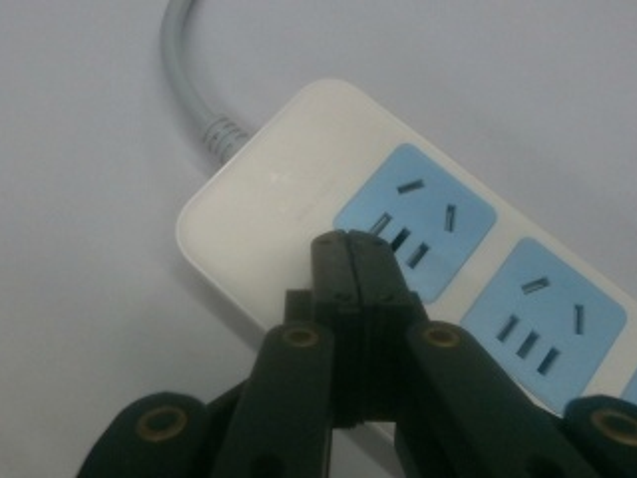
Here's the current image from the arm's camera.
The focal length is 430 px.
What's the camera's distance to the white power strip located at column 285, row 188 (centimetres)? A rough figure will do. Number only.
12
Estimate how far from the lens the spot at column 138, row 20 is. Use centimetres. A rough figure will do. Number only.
16
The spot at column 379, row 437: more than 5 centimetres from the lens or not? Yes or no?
yes
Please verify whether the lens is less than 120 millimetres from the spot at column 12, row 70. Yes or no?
no
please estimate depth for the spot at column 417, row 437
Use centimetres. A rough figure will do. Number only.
7
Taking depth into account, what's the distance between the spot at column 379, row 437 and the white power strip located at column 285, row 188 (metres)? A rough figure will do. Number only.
0.08
